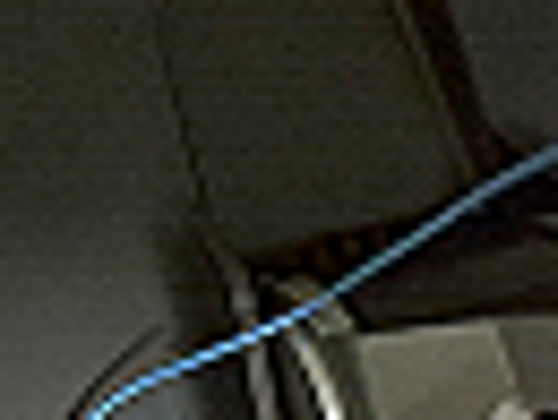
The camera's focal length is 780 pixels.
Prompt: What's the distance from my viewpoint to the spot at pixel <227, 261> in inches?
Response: 15 inches

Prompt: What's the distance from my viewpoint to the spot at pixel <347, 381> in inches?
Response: 13 inches

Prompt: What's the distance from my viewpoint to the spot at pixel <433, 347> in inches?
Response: 13 inches

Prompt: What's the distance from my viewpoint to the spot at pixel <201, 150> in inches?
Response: 18 inches

